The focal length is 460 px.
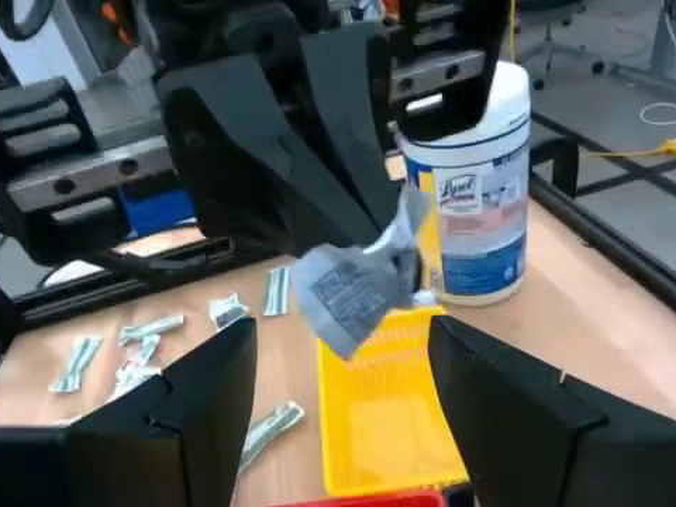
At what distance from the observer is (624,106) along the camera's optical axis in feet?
9.125

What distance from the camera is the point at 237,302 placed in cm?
55.2

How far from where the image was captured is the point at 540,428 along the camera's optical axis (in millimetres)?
68

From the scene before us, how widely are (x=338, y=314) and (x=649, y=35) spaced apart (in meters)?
4.338

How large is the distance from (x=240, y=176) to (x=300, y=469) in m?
0.300

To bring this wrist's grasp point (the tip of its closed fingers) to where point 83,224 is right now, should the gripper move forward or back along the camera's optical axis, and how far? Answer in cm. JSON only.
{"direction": "forward", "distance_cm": 4.2}

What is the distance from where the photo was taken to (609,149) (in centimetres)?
240.8

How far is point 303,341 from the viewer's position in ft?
1.583

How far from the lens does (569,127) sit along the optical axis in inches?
106.81

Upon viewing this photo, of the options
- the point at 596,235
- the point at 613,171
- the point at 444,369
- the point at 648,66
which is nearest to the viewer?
the point at 444,369

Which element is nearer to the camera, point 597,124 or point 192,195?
point 192,195

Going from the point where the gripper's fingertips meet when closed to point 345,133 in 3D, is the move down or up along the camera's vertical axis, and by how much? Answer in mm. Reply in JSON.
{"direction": "up", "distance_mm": 52}

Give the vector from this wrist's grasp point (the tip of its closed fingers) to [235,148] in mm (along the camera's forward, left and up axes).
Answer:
(13, 29, 48)

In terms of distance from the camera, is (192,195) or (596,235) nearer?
(192,195)

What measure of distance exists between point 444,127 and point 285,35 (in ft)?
0.268

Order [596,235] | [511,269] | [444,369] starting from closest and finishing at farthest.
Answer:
[444,369]
[511,269]
[596,235]

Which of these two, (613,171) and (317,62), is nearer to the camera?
(317,62)

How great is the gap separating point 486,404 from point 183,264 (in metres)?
0.580

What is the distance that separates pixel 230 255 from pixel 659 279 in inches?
18.70

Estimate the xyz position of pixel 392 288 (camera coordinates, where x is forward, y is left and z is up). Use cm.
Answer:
(11.0, -1.2, -0.8)

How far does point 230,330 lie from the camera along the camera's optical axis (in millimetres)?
94

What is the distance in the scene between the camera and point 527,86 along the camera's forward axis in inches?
14.91

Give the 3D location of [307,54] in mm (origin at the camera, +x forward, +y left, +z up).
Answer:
(132, 9, 58)

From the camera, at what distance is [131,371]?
49.2cm

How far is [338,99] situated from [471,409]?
3.50 inches

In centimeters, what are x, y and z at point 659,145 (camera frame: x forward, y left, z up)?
(233.5, -154.4, 52.0)

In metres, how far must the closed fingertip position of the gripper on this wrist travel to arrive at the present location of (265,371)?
0.371
